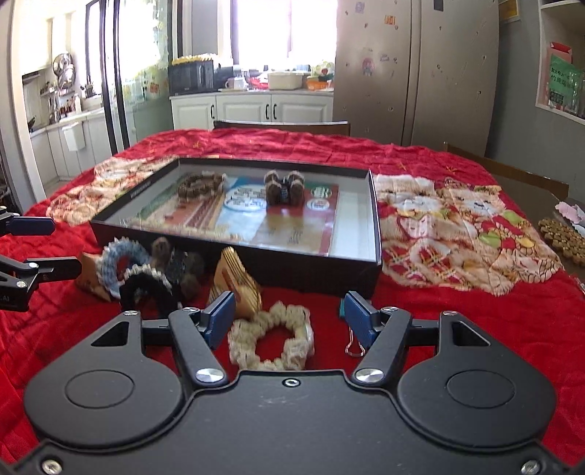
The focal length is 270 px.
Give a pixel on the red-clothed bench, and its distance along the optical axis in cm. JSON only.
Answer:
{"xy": [509, 320], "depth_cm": 18.9}

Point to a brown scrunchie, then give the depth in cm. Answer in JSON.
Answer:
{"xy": [199, 185], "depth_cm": 37.7}

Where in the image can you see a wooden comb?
[238, 289]

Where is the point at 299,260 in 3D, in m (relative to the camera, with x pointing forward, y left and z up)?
(0.218, -0.007, -0.024)

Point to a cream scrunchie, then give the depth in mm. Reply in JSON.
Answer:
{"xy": [272, 342], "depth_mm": 190}

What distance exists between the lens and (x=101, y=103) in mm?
2457

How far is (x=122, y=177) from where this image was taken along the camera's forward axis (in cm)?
47.9

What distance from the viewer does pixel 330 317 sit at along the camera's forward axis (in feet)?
0.694

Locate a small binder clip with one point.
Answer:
(353, 344)

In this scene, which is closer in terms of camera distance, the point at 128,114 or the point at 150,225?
the point at 150,225

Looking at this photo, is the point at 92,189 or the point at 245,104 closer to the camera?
the point at 92,189

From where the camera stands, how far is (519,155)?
0.943m

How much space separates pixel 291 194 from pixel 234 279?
17.5 cm

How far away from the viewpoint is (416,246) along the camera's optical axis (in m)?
0.286

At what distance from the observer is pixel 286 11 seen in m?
1.759

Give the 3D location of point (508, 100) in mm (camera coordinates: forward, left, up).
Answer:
(990, -1174, 700)

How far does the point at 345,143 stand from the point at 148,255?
51.7cm

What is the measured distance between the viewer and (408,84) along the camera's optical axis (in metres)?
1.186

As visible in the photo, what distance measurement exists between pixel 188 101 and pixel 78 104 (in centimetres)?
219.0

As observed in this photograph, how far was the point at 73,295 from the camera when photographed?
0.696 feet

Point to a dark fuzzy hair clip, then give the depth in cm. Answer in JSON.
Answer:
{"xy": [284, 188], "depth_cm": 35.1}

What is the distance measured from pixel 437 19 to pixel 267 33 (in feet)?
4.932

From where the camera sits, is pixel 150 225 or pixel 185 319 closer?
pixel 185 319
